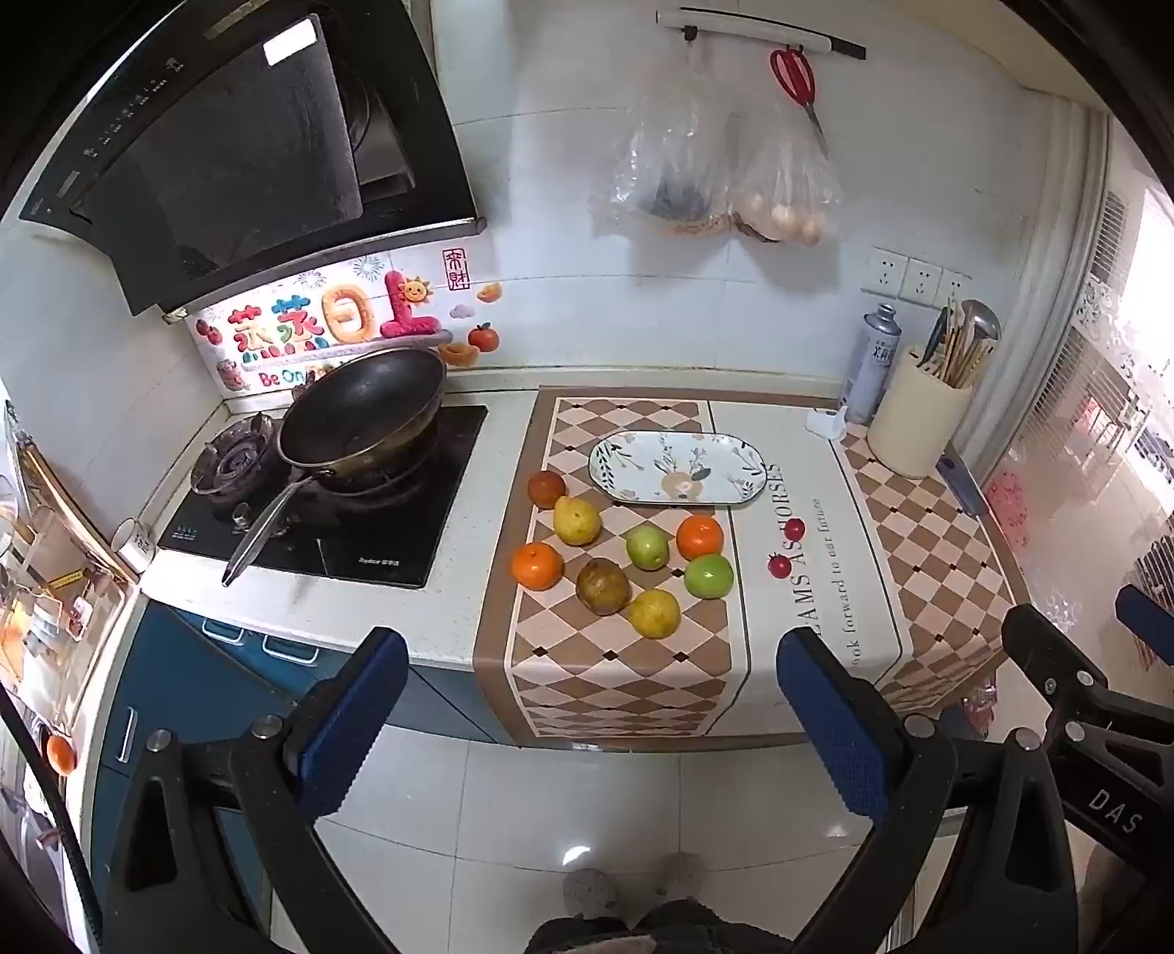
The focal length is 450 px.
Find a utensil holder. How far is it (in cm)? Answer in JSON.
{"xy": [925, 419], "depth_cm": 58.5}
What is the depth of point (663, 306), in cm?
73.4
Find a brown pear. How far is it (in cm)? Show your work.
Location: (604, 585)
Edges: (584, 565), (622, 608)
Apparent size = sqrt((622 - 584)^2 + (608 - 565)^2) = 57 px
Real size: about 6.7 cm
Distance = focal length * real size / apparent size = 450 * 6.7 / 57 = 52.9 cm
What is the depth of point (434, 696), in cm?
66.5
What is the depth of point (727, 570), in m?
0.529
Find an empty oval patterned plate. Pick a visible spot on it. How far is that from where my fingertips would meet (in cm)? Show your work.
Where the fingertips would meet: at (589, 615), depth: about 13.1 cm
Empty oval patterned plate: at (677, 468), depth: about 69.2 cm
Ahead = object depth - fingertip depth = 69.2 - 13.1 = 56.1 cm
Right of the fingertips: about 13.7 cm
Down from the fingertips: about -8.2 cm
Total distance = sqrt(ahead^2 + right^2 + down^2) = sqrt(56.1^2 + 13.7^2 + (-8.2)^2) = 58.3 cm
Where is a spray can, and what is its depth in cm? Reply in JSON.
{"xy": [874, 364], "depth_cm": 67.4}
